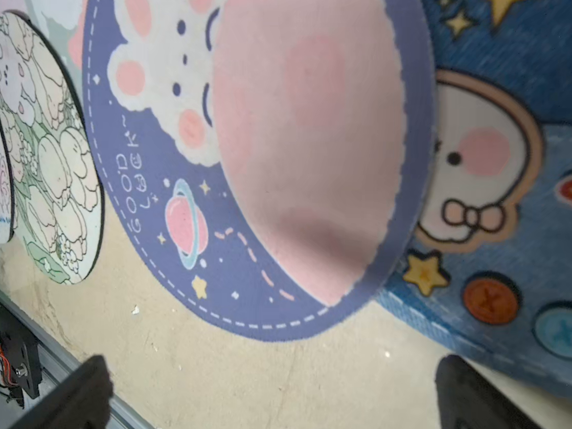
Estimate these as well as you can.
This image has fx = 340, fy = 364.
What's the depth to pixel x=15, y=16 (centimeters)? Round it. approx. 21 cm
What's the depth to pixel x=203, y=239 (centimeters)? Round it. approx. 16 cm
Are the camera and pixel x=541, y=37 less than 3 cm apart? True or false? false
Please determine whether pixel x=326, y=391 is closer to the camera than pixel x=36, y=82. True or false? true
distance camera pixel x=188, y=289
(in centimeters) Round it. approx. 18 cm
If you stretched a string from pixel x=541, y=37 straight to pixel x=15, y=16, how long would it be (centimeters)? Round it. approx. 28 cm
